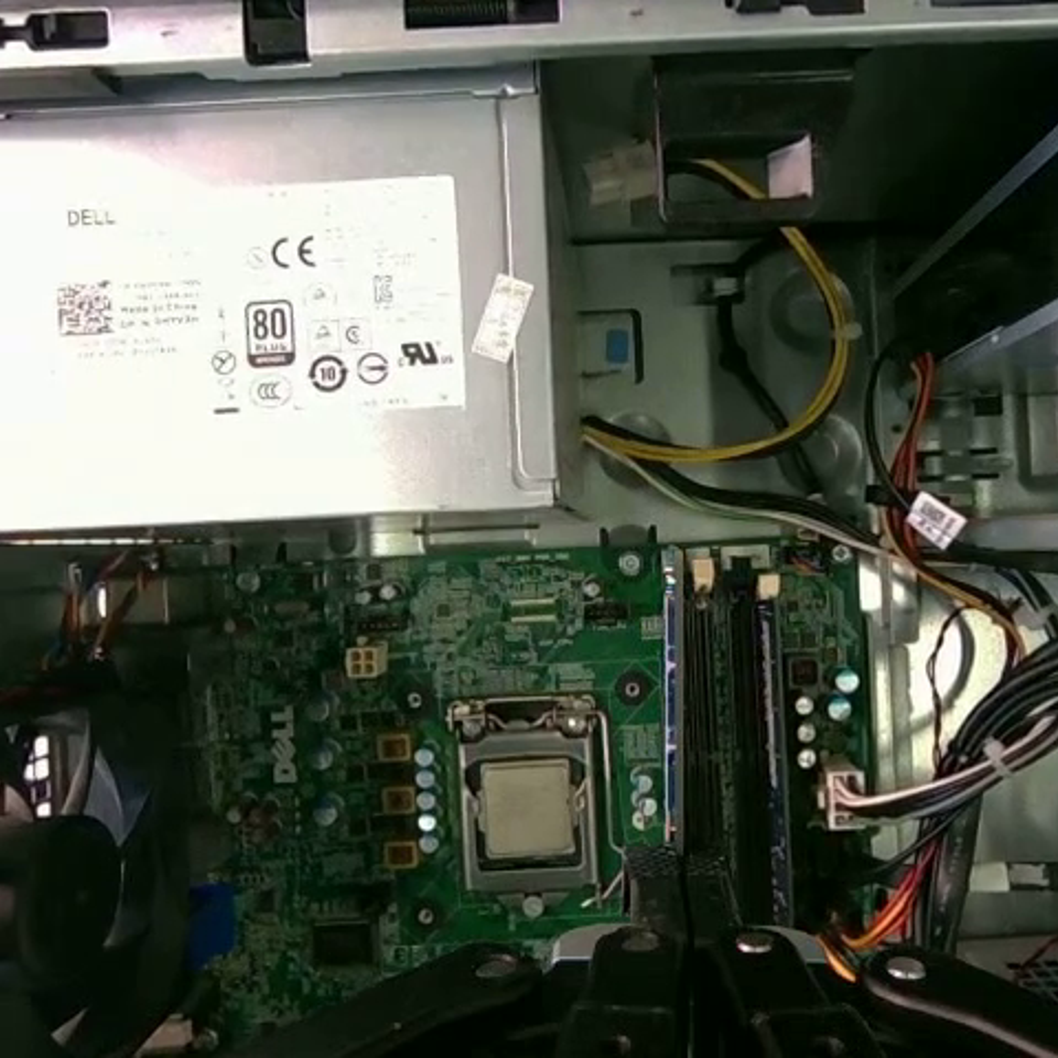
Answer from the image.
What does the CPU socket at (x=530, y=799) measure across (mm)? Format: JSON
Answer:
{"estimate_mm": 44}
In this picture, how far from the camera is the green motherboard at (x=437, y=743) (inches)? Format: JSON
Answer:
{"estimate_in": 11.8}
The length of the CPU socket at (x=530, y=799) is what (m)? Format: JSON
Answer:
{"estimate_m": 0.065}
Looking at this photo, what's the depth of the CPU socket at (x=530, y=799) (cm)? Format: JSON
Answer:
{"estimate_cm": 29.5}
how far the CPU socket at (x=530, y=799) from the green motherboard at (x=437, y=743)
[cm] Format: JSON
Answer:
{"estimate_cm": 3.7}
